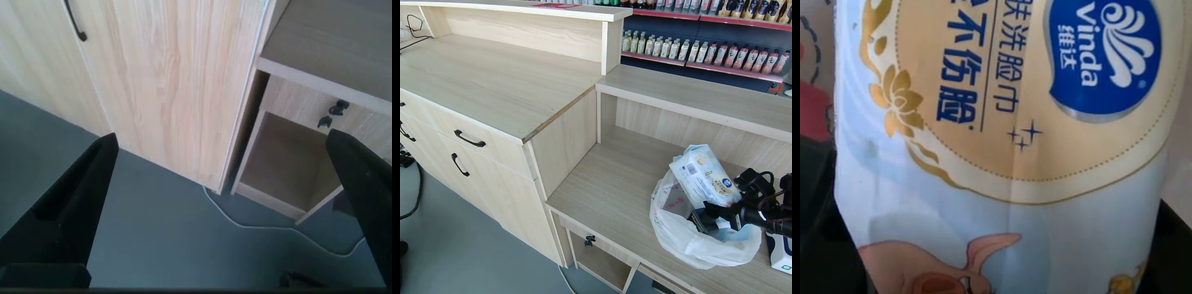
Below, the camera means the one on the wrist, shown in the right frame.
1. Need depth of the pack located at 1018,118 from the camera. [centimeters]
It's about 6.4 cm away.
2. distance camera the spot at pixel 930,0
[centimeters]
The depth is 5.9 cm.
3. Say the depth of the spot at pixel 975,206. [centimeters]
Around 6.5 cm.
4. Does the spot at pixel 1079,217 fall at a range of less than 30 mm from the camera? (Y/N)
N
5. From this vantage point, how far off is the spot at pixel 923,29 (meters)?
Looks like 0.060 m.
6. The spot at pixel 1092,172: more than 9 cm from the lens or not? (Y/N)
N
